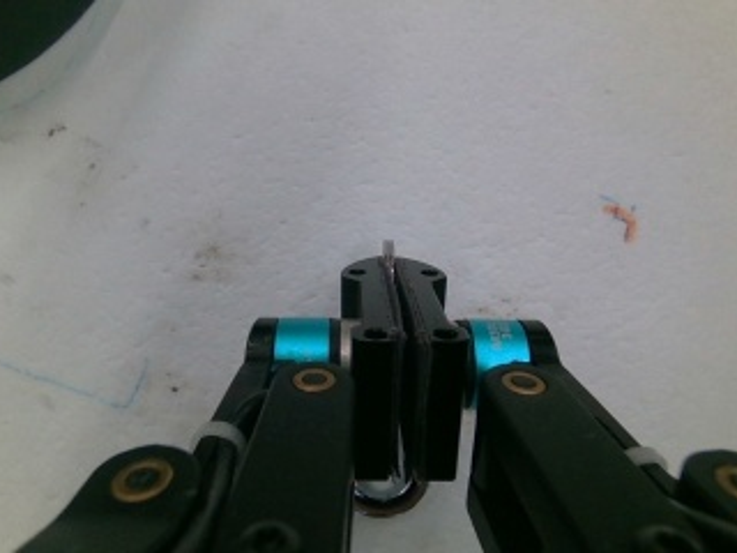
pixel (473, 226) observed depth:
0.132 metres
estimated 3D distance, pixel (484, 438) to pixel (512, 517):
0.011 metres
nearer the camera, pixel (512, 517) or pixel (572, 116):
pixel (512, 517)
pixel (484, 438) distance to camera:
0.073 metres
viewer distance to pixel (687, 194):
0.136 metres
